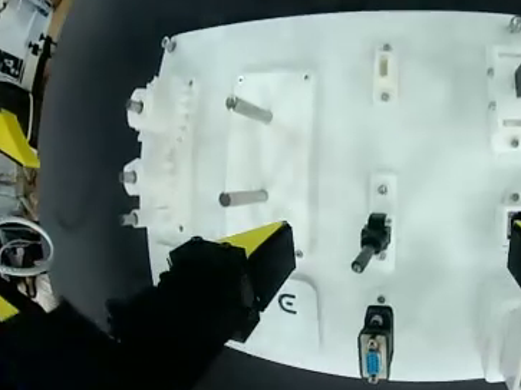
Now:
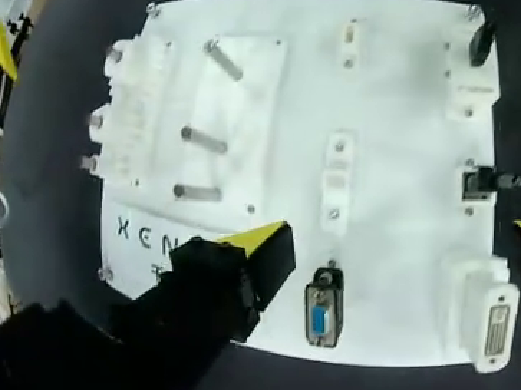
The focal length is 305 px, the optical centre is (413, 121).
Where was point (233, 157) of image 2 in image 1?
[274, 203]
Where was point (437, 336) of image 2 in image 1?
[479, 354]
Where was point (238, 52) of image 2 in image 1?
[265, 93]
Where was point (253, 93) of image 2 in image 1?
[287, 136]
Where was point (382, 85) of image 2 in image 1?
[422, 118]
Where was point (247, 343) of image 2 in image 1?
[303, 364]
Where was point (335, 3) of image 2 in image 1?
[362, 25]
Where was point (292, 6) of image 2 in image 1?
[315, 32]
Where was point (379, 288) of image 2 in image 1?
[427, 317]
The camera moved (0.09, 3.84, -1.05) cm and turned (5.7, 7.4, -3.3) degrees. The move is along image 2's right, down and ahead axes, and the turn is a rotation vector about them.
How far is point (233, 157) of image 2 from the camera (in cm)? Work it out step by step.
Match in image 1: (274, 203)
Lens distortion: too large to triangulate
Depth ≈ 16.2 cm
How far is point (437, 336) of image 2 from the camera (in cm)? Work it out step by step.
Match in image 1: (479, 354)
Lens distortion: too large to triangulate
Depth ≈ 15.0 cm
